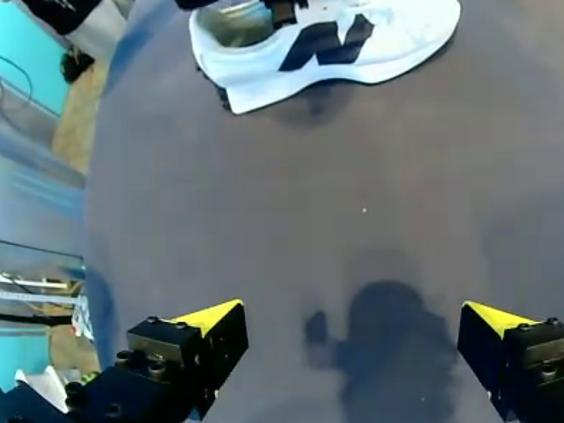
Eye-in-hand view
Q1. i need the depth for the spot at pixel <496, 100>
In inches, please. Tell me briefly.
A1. The spot at pixel <496, 100> is at a depth of 9.5in.

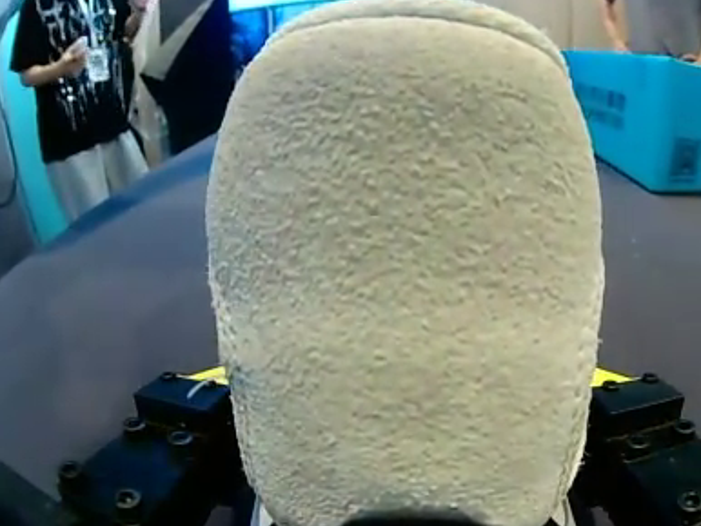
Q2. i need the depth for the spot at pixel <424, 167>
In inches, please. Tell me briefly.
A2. The spot at pixel <424, 167> is at a depth of 2.0in.

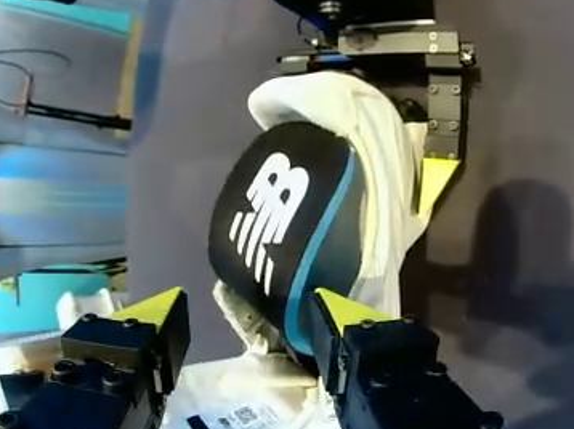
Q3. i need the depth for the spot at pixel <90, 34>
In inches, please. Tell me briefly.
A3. The spot at pixel <90, 34> is at a depth of 71.8in.

